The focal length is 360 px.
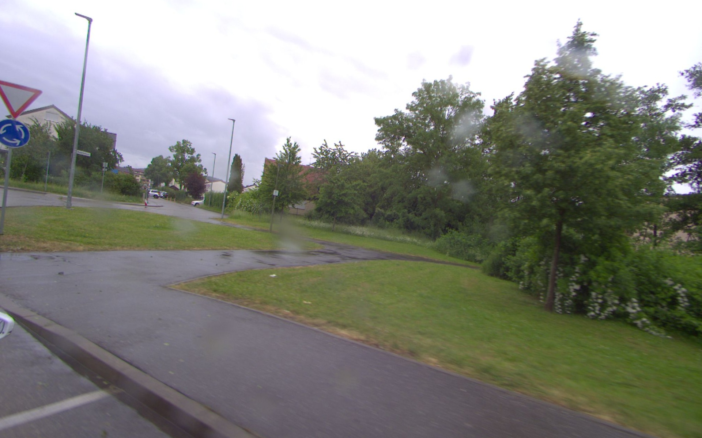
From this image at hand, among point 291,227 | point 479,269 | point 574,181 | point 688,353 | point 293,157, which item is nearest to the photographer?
point 688,353

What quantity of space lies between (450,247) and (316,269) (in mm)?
17816

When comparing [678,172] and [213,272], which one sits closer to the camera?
[213,272]

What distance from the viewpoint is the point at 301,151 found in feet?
115

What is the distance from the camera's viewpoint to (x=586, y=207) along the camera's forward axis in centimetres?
960

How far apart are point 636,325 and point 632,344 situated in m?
2.38

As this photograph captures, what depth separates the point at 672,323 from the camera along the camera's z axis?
28.6ft

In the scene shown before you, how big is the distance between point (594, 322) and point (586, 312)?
105cm

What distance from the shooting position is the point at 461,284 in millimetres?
11469

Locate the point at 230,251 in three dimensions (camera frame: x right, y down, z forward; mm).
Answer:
(-4049, 721, 11944)

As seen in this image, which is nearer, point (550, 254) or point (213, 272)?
point (213, 272)

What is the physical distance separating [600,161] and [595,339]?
131 inches

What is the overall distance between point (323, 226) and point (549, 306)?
25.2m

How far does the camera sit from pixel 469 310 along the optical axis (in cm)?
754

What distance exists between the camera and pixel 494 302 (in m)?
9.41

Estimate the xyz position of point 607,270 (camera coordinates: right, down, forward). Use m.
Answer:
(5.96, 0.94, 8.44)

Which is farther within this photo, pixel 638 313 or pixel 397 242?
pixel 397 242

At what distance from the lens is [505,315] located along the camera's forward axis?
7866 millimetres

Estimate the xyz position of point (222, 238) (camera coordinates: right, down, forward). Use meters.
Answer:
(-5.28, 0.37, 14.65)

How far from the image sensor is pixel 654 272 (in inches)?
350

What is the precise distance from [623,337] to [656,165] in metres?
3.77

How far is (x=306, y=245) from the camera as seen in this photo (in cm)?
1776

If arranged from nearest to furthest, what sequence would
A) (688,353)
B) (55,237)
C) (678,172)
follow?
(688,353)
(55,237)
(678,172)
